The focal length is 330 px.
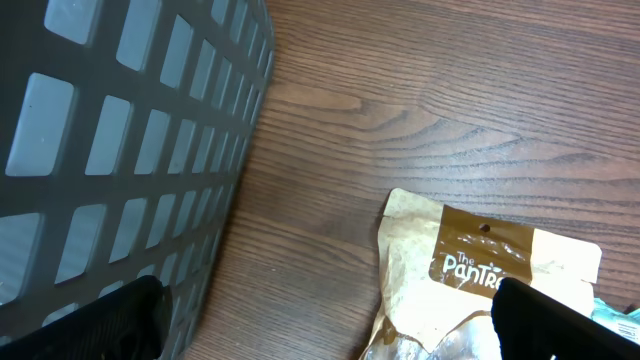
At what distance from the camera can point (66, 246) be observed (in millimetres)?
105

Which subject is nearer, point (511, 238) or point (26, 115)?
point (26, 115)

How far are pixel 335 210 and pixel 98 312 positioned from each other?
0.723 ft

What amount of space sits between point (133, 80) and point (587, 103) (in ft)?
1.011

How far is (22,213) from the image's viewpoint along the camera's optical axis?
0.285ft

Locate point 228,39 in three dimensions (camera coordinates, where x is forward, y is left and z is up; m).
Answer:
(0.175, 0.050, 0.076)

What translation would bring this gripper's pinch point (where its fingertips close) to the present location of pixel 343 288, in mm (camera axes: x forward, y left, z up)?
(186, -20, -59)

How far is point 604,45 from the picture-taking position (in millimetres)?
249

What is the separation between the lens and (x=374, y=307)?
0.911 feet

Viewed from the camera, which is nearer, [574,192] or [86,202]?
[86,202]

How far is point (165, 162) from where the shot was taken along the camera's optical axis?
0.151 metres

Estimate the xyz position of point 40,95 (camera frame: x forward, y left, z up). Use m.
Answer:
(0.082, 0.072, 0.022)

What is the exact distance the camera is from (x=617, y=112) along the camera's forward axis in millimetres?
248

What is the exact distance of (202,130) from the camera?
18.0 centimetres

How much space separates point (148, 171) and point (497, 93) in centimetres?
25.8

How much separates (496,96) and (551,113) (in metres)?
0.044

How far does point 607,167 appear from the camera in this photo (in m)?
0.250

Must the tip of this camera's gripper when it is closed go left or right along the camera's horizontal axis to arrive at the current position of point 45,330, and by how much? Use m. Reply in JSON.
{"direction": "left", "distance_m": 0.053}

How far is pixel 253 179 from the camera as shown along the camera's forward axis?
0.960ft

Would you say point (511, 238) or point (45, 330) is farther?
point (511, 238)

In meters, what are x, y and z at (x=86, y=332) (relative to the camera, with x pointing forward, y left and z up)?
(0.065, 0.048, -0.031)

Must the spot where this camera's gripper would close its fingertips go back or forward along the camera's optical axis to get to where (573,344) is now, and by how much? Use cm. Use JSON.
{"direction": "back", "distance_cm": 3.1}

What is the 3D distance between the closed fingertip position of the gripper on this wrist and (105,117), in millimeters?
89

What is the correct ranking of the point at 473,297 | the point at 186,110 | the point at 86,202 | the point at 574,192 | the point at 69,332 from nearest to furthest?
the point at 69,332, the point at 86,202, the point at 186,110, the point at 473,297, the point at 574,192

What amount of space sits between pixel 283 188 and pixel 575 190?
0.776 feet

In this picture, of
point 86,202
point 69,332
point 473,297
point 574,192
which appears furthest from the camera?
point 574,192
